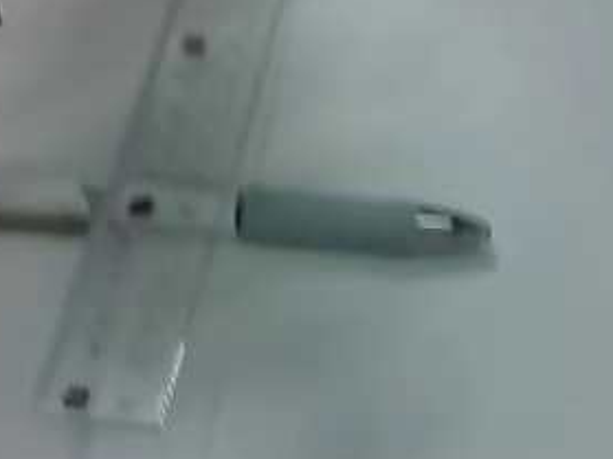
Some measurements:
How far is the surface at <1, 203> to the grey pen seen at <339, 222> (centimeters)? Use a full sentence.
The vector from the surface at <1, 203> to the grey pen seen at <339, 222> has a length of 8.1 cm.
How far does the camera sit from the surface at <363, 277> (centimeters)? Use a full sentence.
From the viewpoint of this photo, the surface at <363, 277> is 29.6 cm away.
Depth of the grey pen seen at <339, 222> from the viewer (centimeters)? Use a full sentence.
From where the picture was taken, the grey pen seen at <339, 222> is about 29.2 cm away.
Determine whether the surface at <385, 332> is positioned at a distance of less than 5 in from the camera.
Nope
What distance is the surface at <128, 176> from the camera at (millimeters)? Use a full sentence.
The range from the camera to the surface at <128, 176> is 308 mm.
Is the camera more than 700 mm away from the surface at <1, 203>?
Nope
